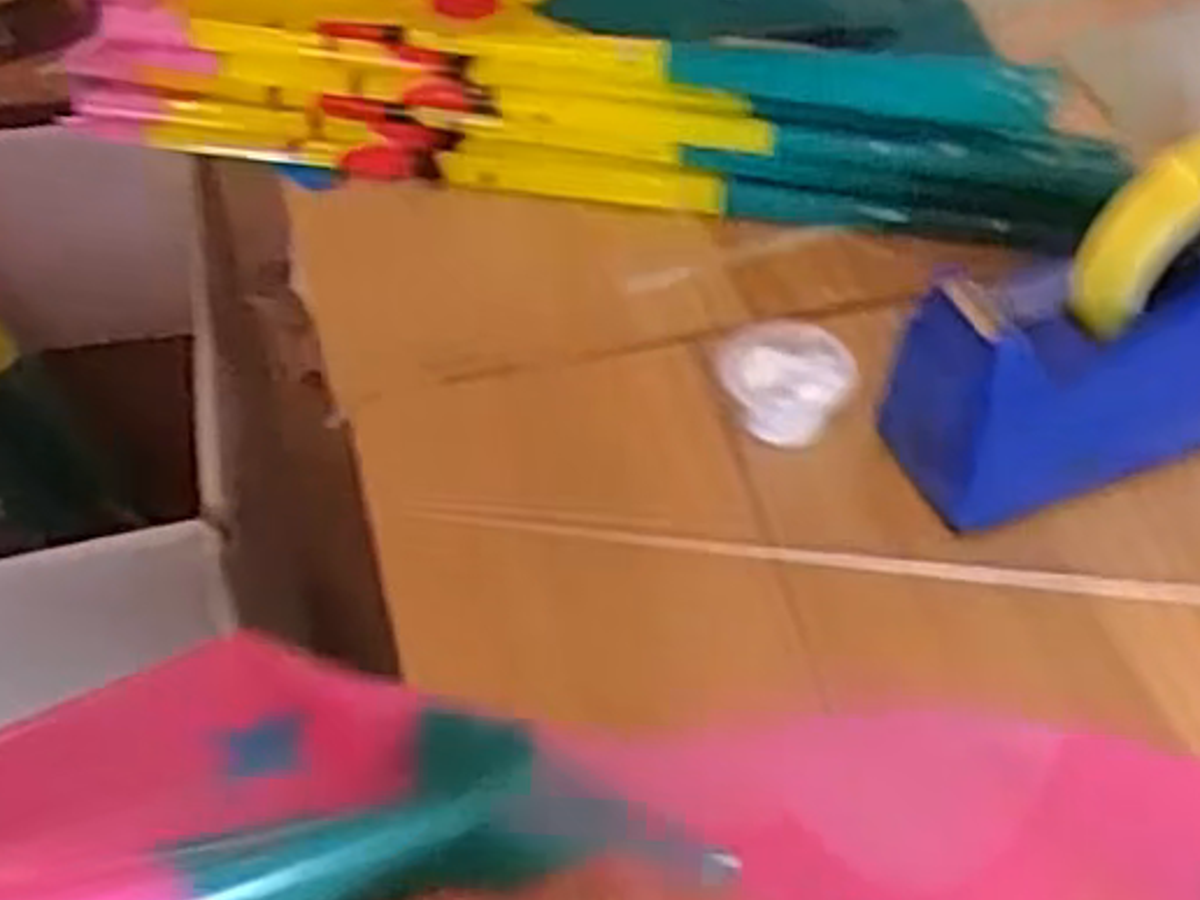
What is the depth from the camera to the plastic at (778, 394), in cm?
61.2
